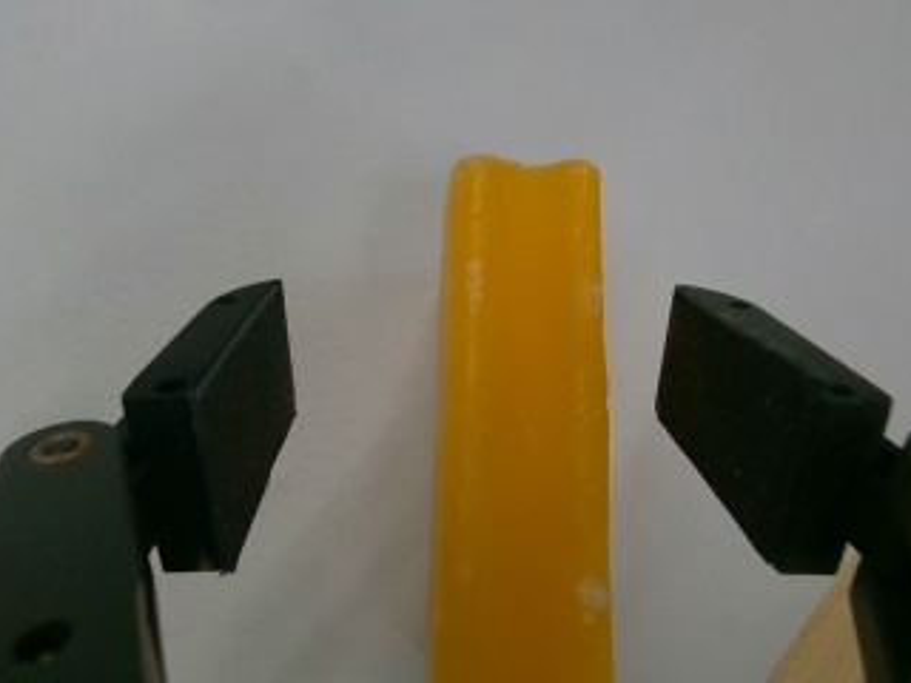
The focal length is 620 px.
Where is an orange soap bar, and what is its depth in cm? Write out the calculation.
Location: (522, 581)
Edge pixels: (442, 419), (607, 419)
Size in pixels = 607 - 442 = 165 px
Real size ~ 2.9 cm
Depth = focal length * real size / size in pixels = 620 * 2.9 / 165 = 10.9 cm
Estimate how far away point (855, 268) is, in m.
0.191
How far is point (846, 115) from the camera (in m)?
0.205
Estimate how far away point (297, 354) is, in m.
0.177
